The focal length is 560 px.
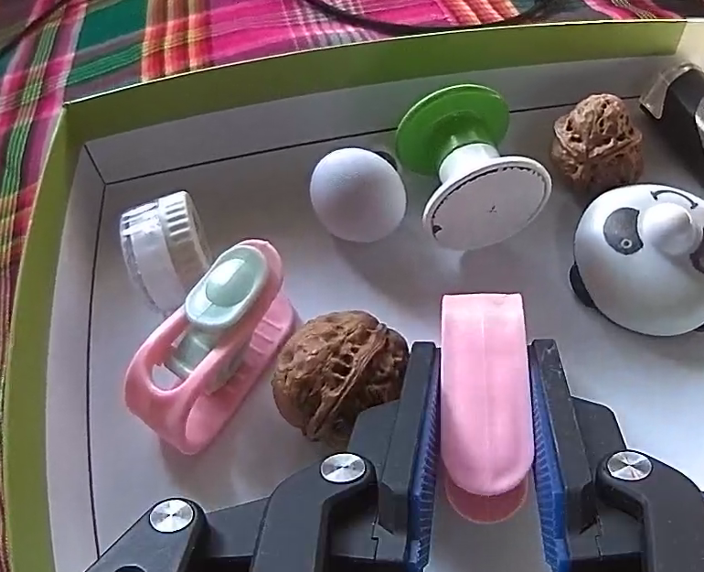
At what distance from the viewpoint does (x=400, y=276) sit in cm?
14.7

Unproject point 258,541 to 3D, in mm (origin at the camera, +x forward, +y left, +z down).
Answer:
(71, 14, 35)

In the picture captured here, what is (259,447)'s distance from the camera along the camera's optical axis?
127mm

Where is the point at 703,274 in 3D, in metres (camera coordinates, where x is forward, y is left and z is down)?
(0.119, -0.086, -0.001)

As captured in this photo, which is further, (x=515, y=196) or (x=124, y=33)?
(x=124, y=33)

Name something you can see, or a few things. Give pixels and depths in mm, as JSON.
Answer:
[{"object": "walnut", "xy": [338, 389], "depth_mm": 109}, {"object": "pink-and-mint clip", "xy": [212, 350], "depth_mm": 118}, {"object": "green-and-white spool", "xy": [472, 178], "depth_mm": 123}, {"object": "grey ball", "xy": [357, 196], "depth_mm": 139}]

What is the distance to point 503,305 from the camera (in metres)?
0.117

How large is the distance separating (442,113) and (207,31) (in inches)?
4.90

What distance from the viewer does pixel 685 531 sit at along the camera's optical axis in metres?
0.060

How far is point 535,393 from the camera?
0.328 ft

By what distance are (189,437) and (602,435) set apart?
8.6 centimetres

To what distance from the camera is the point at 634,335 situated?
5.23 inches

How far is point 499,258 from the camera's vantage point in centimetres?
14.8

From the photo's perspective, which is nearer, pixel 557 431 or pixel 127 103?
pixel 557 431

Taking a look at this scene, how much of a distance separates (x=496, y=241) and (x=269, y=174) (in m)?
0.070

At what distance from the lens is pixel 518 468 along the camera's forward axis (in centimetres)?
9.6

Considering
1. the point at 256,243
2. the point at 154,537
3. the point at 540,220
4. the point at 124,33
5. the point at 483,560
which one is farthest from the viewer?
the point at 124,33

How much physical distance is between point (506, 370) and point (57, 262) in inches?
4.40
